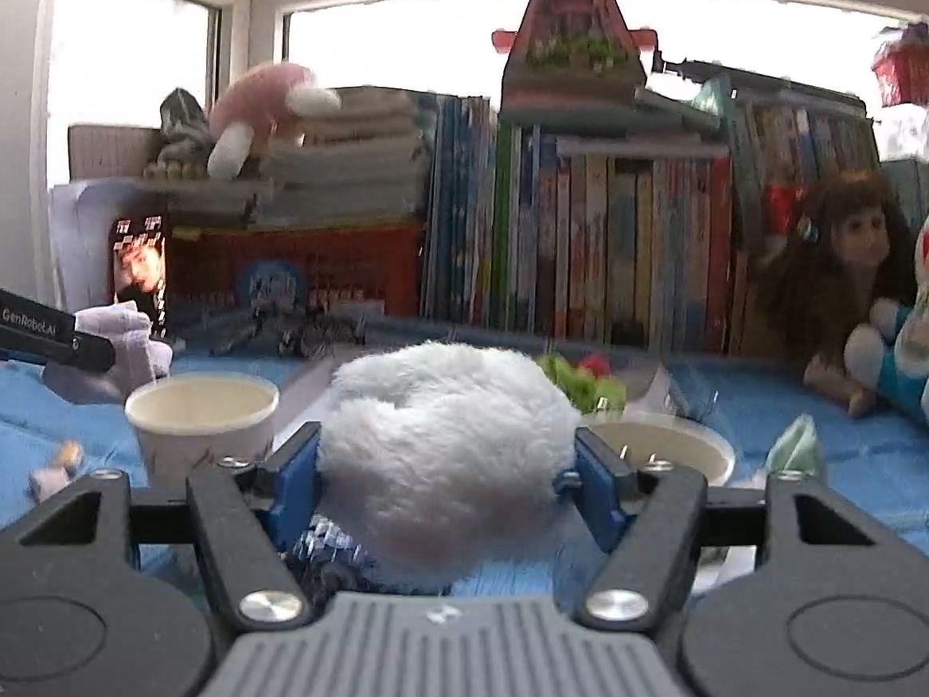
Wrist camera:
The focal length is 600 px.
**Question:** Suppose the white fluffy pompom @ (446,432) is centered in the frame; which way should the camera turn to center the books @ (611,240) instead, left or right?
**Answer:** right

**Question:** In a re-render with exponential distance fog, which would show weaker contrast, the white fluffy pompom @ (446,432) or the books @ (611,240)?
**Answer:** the books

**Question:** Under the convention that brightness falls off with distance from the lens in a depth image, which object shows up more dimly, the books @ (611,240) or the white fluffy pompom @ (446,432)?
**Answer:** the books

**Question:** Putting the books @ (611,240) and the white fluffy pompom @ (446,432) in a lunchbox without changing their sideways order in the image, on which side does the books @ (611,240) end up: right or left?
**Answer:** right

